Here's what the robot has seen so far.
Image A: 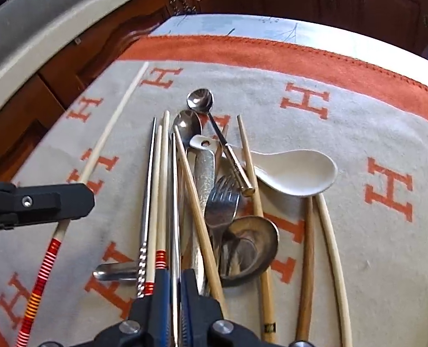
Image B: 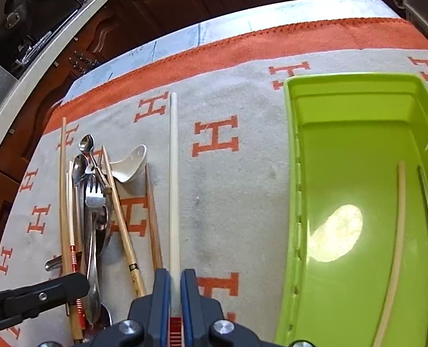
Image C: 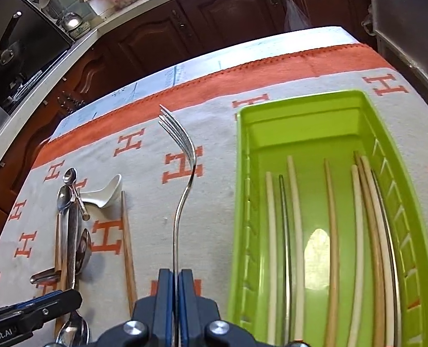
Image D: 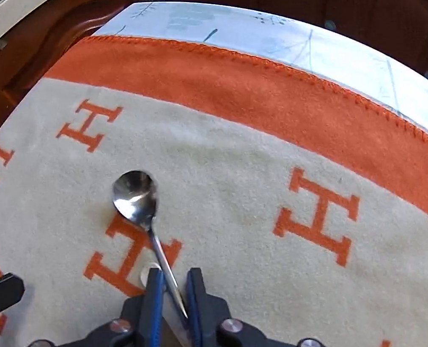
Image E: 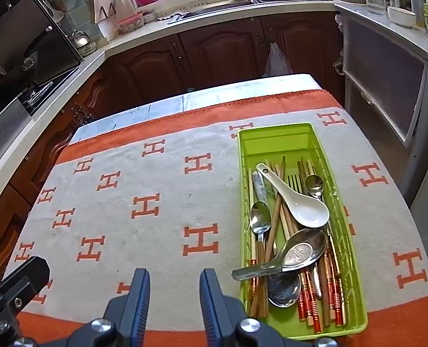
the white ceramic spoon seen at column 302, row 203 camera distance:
30.8 centimeters
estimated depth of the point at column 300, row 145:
39.5 centimeters
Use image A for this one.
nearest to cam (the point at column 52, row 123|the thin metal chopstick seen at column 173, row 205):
the thin metal chopstick seen at column 173, row 205
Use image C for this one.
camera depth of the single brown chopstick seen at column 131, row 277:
20.2 centimeters
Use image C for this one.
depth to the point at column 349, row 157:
20.6 centimeters
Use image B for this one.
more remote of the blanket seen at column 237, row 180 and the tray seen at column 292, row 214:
the blanket
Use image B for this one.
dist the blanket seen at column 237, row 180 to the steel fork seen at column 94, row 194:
14.2 centimeters
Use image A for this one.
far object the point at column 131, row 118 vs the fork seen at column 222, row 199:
the point at column 131, row 118
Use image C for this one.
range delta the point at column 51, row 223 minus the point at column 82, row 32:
-64.6 centimeters
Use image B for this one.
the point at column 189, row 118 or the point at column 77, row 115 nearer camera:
the point at column 189, row 118
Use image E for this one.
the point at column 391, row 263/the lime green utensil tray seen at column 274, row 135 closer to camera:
the point at column 391, row 263
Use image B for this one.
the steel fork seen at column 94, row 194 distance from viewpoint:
23.9 centimeters
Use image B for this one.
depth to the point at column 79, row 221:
24.1 centimeters
